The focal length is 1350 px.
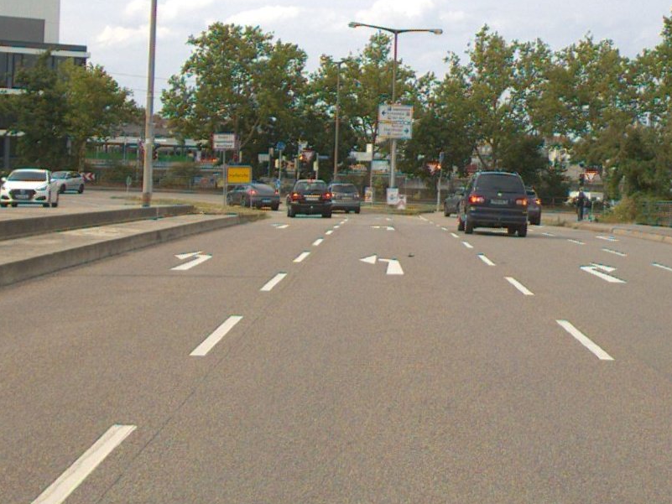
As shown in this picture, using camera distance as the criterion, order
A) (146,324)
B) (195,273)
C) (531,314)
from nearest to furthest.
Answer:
(146,324) < (531,314) < (195,273)

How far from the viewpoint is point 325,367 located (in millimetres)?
10389

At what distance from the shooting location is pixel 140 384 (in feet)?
31.2

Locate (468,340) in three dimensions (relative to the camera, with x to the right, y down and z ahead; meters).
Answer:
(1.17, 0.74, 12.02)

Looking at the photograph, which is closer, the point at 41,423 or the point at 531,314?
the point at 41,423

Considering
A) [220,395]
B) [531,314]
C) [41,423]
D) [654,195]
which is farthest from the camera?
[654,195]

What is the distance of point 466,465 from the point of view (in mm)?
7011

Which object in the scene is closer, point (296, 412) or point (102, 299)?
point (296, 412)

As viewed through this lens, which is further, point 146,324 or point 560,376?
point 146,324

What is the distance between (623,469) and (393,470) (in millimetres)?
1174

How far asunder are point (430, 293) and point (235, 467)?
9.71 meters

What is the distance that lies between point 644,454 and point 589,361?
3.44 meters

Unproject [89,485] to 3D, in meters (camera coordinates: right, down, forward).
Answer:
(-1.16, 1.05, 6.60)

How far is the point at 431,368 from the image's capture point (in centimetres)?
1027

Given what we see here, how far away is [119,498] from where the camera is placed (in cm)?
632

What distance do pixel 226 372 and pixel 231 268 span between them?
1020 cm

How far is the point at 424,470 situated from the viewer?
22.7 ft

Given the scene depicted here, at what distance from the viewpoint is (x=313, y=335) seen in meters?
12.3

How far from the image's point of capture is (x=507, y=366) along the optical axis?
411 inches

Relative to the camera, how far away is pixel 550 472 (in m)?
6.88

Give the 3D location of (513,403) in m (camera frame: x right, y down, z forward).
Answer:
(1.15, 0.94, 8.86)

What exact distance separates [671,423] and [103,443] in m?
3.43

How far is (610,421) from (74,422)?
3.19m
